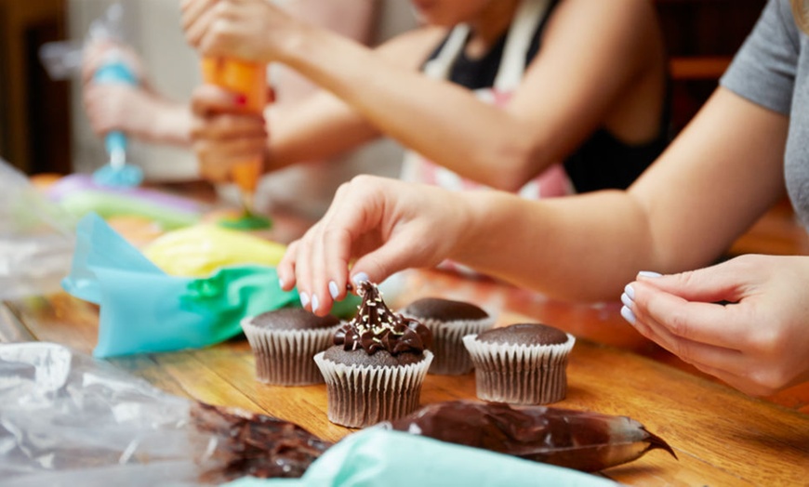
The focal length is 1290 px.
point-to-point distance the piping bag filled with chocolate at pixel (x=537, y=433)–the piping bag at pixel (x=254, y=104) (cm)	69.3
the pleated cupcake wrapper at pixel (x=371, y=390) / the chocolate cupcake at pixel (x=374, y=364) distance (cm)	1.7
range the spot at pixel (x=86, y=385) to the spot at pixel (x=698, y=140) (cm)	47.2
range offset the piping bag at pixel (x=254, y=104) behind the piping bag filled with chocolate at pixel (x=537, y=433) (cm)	61.4
